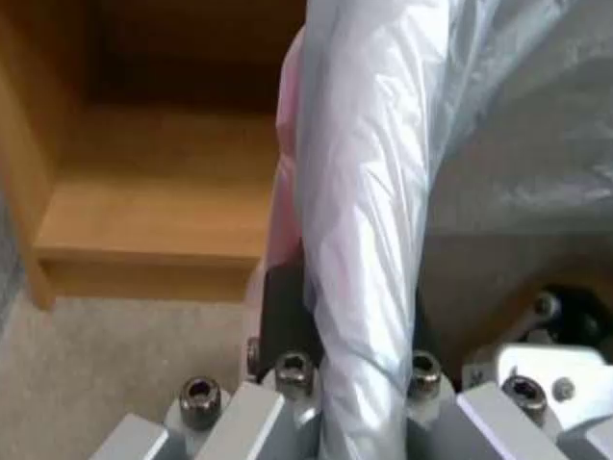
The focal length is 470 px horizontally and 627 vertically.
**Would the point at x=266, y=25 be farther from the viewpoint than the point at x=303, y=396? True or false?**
True.

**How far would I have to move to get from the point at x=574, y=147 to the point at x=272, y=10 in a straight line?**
0.546 metres.

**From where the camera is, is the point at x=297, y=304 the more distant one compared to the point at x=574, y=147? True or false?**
False.

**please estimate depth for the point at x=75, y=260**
0.449 metres.

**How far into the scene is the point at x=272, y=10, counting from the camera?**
0.647 metres.

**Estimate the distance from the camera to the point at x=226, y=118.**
0.592 metres.

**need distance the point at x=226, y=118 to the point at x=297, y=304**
0.494 metres.

